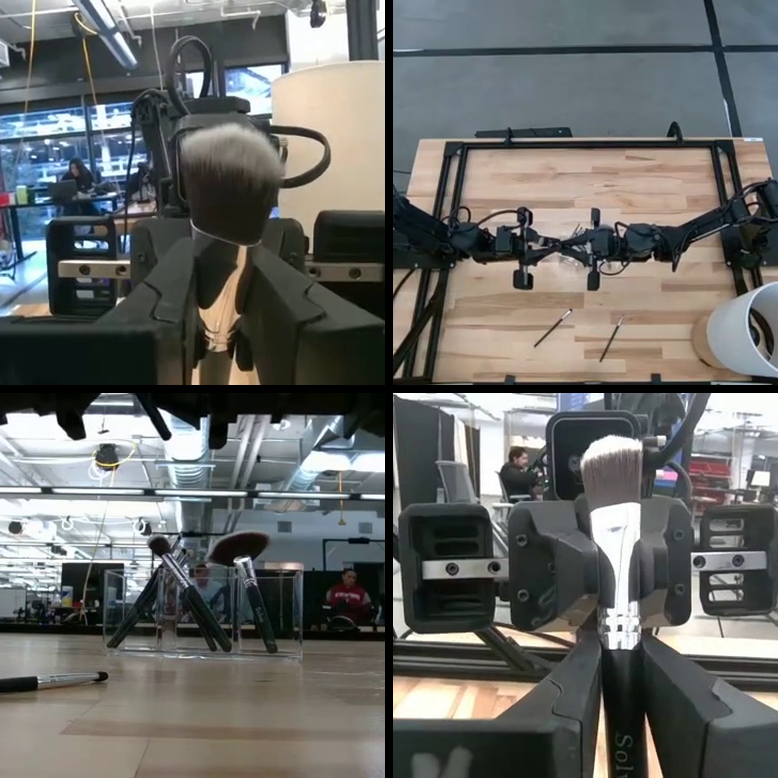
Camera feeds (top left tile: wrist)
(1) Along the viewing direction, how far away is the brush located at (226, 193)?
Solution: Approximately 8 centimeters.
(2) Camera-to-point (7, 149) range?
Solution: Approximately 455 centimeters.
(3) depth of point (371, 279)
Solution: Approximately 17 centimeters.
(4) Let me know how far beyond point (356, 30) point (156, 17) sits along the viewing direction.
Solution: Approximately 350 centimeters.
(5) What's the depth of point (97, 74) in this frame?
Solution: Approximately 446 centimeters.
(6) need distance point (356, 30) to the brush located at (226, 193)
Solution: Approximately 63 centimeters.
